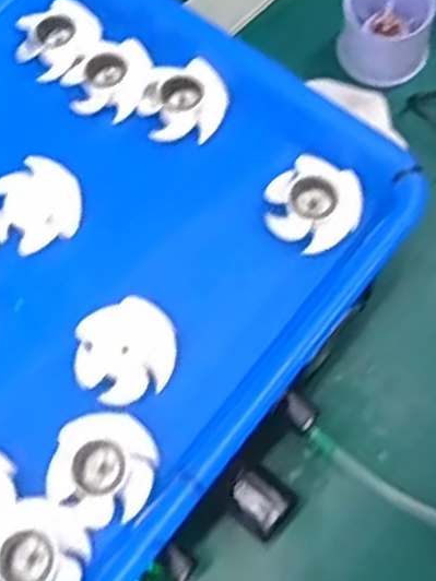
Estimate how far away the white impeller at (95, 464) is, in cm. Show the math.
Edges: (102, 412), (102, 529)
Physical size ≈ 4.9 cm
Size in the image = 529 - 412 = 117 px
Focal length ≈ 810 px
Depth = focal length · physical size / size in the image = 810 · 4.9 / 117 = 33.9 cm
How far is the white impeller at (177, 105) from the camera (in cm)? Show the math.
Edges: (138, 105), (229, 105)
Physical size ≈ 4.6 cm
Size in the image = 229 - 138 = 91 px
Depth = focal length · physical size / size in the image = 810 · 4.6 / 91 = 40.9 cm
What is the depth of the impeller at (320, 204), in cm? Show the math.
Edges: (312, 155), (312, 255)
Physical size ≈ 4.8 cm
Size in the image = 255 - 155 = 100 px
Depth = focal length · physical size / size in the image = 810 · 4.8 / 100 = 38.9 cm
